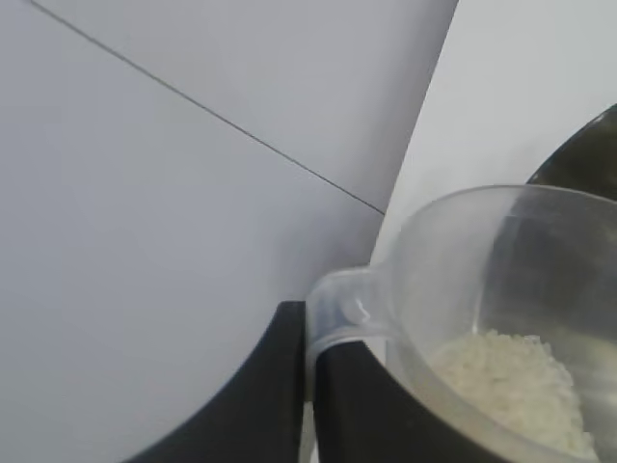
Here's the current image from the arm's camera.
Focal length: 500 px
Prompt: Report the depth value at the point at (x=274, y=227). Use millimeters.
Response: 521 millimeters

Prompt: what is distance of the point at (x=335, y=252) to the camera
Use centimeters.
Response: 55.6 centimeters

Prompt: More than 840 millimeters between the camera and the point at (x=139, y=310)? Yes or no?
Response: no

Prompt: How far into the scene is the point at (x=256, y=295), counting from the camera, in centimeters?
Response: 51.1 centimeters

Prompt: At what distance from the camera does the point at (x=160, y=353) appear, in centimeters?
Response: 48.2 centimeters

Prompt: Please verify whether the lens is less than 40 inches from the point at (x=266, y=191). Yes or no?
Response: yes

